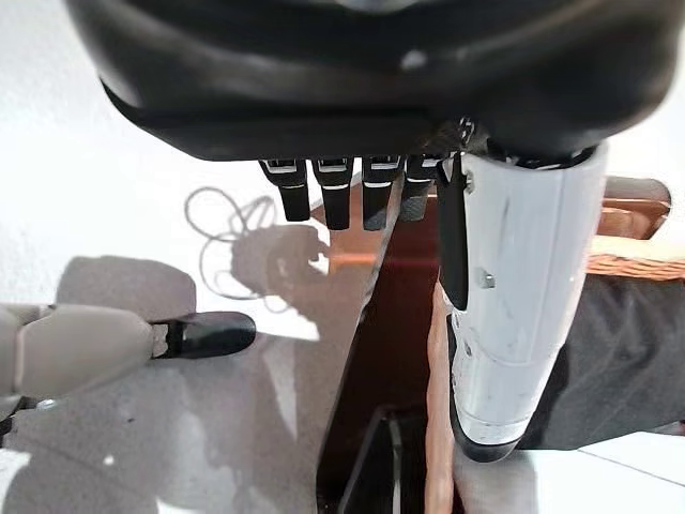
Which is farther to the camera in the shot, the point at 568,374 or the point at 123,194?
the point at 123,194

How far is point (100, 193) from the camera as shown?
478 millimetres

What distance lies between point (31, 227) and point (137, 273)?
14.0 centimetres

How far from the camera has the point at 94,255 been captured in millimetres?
464

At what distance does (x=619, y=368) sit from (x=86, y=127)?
647mm

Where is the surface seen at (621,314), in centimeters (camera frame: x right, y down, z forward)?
(16.1, 3.8, 20.7)

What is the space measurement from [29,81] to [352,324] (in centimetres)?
57.5

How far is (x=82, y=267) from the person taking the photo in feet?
1.500

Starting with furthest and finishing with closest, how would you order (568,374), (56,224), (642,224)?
(56,224), (642,224), (568,374)

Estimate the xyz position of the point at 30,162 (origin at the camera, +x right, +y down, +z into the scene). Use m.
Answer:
(-0.429, -0.118, 0.459)

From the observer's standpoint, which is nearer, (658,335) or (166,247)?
(658,335)

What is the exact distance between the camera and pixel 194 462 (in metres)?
0.458

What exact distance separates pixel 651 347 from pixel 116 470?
0.568 metres

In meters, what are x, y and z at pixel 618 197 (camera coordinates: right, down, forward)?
(0.237, -0.048, 0.309)

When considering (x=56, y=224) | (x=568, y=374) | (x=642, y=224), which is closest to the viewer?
(x=568, y=374)

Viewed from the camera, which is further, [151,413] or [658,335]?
[151,413]

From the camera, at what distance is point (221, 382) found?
0.484 metres

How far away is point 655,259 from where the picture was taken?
239 millimetres

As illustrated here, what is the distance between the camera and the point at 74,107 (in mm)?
486

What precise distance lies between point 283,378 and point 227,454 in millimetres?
119

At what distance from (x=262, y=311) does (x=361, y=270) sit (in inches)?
6.72

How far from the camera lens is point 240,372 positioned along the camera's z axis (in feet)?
1.621

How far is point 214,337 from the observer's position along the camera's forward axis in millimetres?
454
